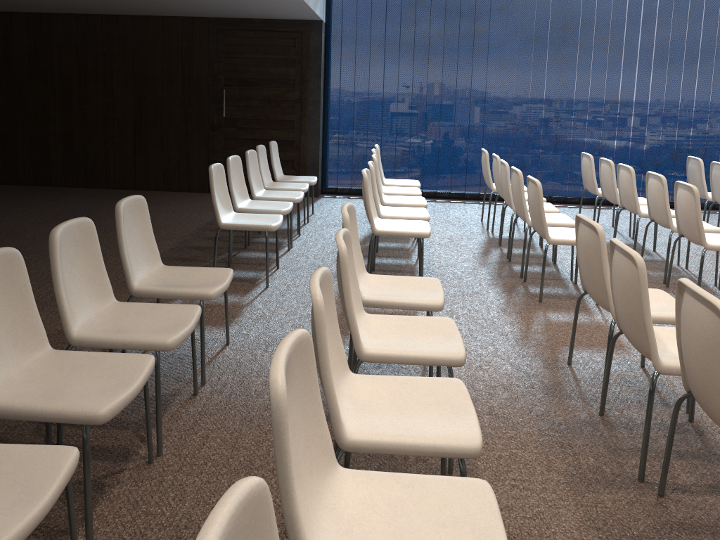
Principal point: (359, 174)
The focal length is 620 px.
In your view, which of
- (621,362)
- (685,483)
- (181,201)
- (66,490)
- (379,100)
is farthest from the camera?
(379,100)

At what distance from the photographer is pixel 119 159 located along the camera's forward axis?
881cm

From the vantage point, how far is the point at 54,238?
8.14 ft

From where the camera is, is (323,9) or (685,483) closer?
(685,483)

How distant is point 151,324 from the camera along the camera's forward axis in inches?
106

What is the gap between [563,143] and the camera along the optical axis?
8.68 metres

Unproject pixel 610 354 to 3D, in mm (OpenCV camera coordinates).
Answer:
(1166, 834, 2867)

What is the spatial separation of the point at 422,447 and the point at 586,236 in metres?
1.67

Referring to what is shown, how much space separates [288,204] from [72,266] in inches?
117

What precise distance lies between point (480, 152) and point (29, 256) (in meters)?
5.83

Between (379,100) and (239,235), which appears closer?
(239,235)

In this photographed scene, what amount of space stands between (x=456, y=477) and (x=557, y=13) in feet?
25.8

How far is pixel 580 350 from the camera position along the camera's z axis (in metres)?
3.69

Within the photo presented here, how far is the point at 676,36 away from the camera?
8.41 meters

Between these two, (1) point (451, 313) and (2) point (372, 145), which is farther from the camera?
(2) point (372, 145)

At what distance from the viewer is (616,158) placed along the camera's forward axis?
8650 millimetres

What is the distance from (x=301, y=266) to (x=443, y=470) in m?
3.09

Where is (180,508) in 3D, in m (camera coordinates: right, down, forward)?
(-0.64, 1.18, 2.19)

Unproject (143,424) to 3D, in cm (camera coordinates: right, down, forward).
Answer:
(-96, 110, 272)

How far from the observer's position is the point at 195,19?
850 centimetres

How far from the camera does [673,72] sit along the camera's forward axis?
27.8 feet

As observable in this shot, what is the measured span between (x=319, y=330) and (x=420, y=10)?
289 inches

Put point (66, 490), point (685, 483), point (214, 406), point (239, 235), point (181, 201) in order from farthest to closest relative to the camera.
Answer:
point (181, 201) → point (239, 235) → point (214, 406) → point (685, 483) → point (66, 490)
